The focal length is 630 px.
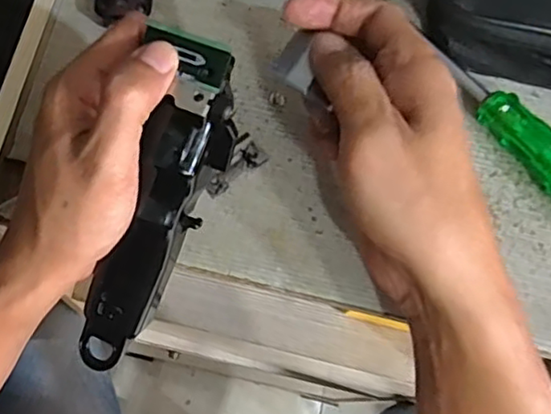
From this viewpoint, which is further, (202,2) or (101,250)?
(202,2)

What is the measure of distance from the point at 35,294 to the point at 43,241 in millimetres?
29

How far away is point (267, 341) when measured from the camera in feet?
1.99

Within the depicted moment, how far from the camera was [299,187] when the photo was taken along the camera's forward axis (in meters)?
0.36

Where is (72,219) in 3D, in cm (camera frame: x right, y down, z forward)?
(-9.0, 0.6, 27.0)

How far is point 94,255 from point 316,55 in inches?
5.53

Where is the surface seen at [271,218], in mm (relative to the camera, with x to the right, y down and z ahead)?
(-4, 6, 356)

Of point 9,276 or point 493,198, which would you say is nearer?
point 9,276

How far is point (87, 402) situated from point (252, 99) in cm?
41.8

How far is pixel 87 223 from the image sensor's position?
0.27 metres

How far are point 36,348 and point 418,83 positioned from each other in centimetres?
51.5

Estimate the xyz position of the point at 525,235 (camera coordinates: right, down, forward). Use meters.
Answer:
(0.131, 0.015, 0.369)

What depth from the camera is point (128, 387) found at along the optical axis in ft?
3.73

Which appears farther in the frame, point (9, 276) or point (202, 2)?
point (202, 2)

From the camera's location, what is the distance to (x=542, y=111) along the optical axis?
394 mm

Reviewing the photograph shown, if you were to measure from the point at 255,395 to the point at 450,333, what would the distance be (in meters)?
0.94

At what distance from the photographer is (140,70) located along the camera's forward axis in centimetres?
25.9

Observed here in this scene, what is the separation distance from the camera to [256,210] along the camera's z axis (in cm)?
35.7

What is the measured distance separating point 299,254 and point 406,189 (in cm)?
10.1

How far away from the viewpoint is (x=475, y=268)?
26.9 cm

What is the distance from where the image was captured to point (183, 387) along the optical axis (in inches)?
45.63
